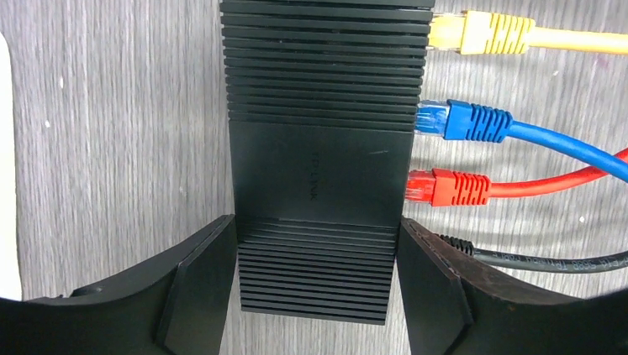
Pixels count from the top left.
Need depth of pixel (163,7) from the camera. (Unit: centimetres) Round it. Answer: Maybe 17 centimetres.
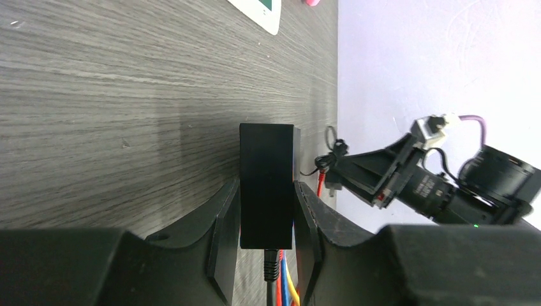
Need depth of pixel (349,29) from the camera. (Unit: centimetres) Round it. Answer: Maybe 64 centimetres.
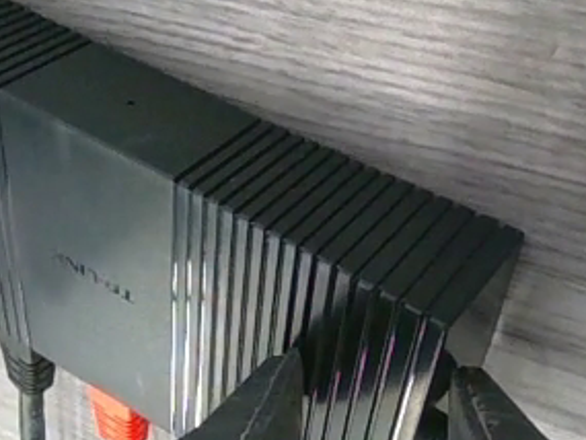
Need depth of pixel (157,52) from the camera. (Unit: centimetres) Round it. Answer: Maybe 17 centimetres.
